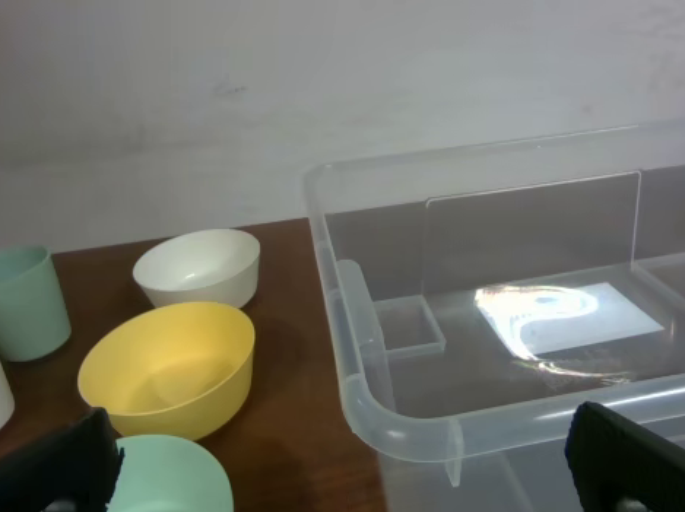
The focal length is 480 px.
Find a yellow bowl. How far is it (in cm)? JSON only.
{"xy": [165, 371], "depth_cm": 37.3}
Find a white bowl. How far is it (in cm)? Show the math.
Position in the image: (197, 267)
Edges: (133, 268), (257, 268)
Span in the image = 257 - 133 = 124 px
Actual span ≈ 12.1 cm
Depth = focal length · actual span / span in the image = 480 · 12.1 / 124 = 46.8 cm
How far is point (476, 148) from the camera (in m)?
0.376
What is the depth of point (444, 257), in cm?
41.8
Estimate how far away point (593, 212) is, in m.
0.418
